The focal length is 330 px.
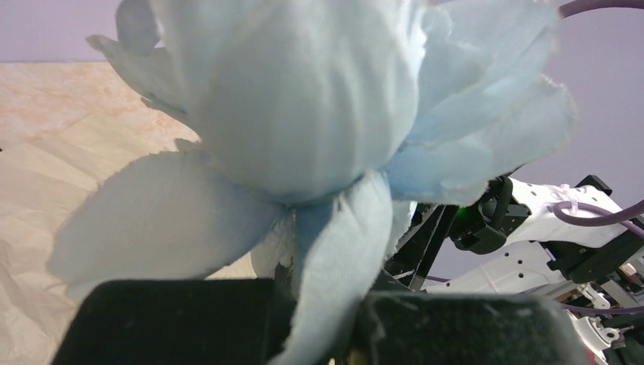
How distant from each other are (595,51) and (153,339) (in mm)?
791

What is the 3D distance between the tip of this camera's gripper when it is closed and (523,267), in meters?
0.440

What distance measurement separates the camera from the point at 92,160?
1.634 feet

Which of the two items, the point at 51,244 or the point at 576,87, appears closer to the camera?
the point at 51,244

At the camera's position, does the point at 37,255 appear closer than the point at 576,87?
Yes

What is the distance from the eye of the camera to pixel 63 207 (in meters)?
0.410

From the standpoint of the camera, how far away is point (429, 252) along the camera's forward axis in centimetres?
19.5

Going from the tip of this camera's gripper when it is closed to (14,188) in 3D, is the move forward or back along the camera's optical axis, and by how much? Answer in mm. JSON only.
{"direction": "forward", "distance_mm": 233}

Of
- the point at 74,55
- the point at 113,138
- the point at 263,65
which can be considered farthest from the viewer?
the point at 74,55

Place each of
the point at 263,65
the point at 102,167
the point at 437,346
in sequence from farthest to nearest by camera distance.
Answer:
1. the point at 102,167
2. the point at 263,65
3. the point at 437,346

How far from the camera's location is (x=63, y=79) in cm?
57.0

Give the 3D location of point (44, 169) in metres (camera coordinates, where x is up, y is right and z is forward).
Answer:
(0.018, -0.378, 0.432)

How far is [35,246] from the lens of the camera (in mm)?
350

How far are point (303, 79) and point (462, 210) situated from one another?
27.0cm

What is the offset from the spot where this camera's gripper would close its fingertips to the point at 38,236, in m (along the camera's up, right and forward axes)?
(-0.041, -0.320, 0.210)

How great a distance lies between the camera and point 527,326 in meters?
0.031

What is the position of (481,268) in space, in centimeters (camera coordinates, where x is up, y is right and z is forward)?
(-13.5, 24.2, 51.0)

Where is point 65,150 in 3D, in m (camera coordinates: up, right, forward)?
(0.048, -0.389, 0.481)

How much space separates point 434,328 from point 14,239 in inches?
17.91

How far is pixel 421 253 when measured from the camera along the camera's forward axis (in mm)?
190

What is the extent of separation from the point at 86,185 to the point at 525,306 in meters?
0.563

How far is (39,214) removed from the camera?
0.379 metres

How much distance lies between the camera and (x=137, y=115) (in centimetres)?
62.4

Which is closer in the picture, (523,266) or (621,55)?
(523,266)

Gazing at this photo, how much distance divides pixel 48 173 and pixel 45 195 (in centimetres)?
4.5

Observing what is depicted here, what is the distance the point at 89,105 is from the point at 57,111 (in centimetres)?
5.5

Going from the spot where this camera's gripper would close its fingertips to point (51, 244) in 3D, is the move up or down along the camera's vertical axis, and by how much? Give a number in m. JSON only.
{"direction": "down", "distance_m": 0.048}
